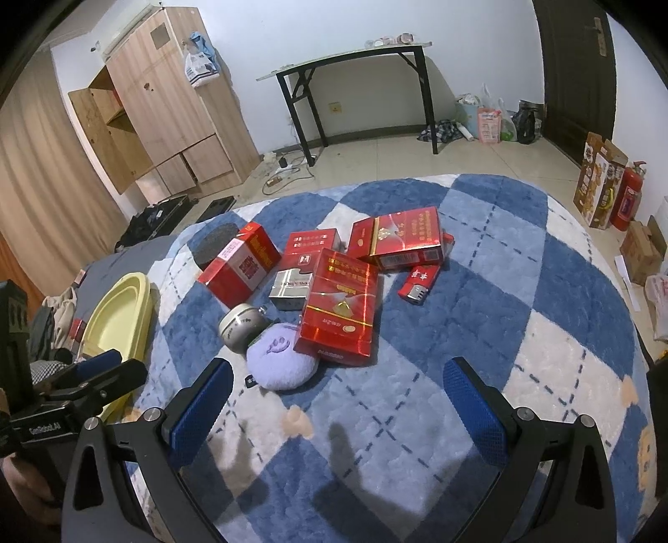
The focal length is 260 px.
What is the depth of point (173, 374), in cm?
25.5
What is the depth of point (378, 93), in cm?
146.6
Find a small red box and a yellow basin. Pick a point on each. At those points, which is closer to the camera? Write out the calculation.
Small red box: at (337, 319), depth ~ 19.9 cm
Yellow basin: at (119, 323), depth ~ 35.7 cm
Depths: 19.9 < 35.7
Answer: small red box
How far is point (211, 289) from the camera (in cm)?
24.2
